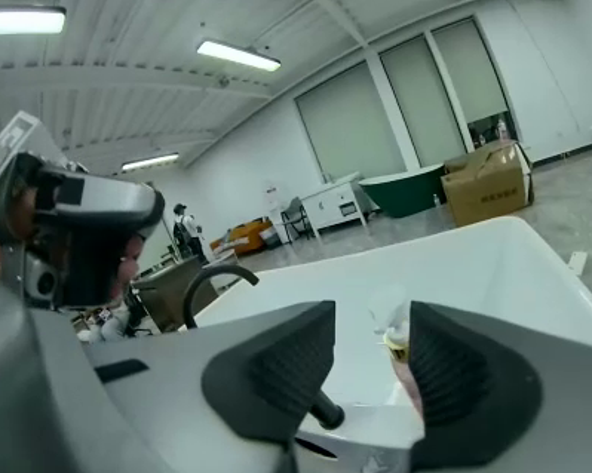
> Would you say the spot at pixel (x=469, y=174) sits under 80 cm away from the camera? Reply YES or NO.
NO
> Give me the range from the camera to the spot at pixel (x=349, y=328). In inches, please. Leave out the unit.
44.4
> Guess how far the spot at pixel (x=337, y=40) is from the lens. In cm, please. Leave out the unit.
274.5
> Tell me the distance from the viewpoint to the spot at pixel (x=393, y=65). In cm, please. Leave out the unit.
278.5
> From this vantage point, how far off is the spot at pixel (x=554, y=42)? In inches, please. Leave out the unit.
40.0
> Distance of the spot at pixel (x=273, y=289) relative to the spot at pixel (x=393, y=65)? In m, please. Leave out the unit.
3.768
